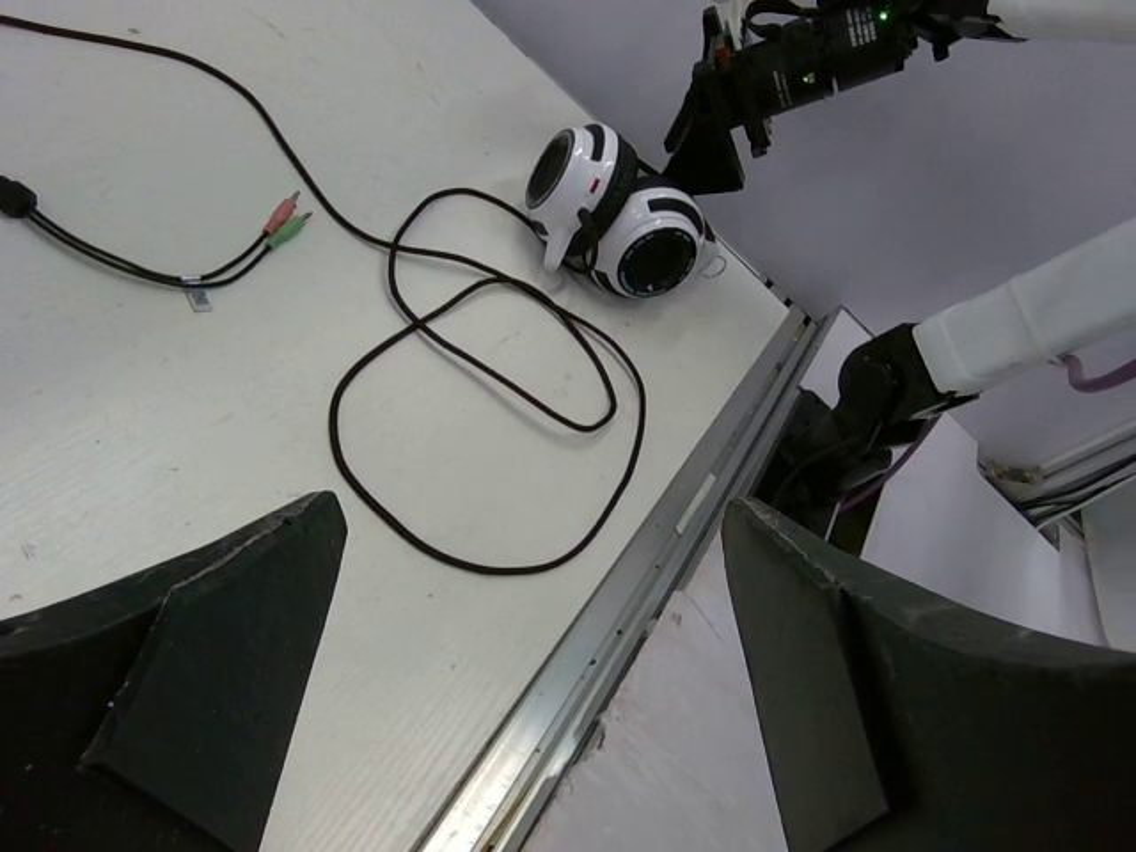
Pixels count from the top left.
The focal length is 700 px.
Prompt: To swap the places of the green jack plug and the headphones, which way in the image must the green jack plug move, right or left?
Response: right

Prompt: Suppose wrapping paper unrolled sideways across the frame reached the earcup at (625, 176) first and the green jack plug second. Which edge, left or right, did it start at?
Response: right

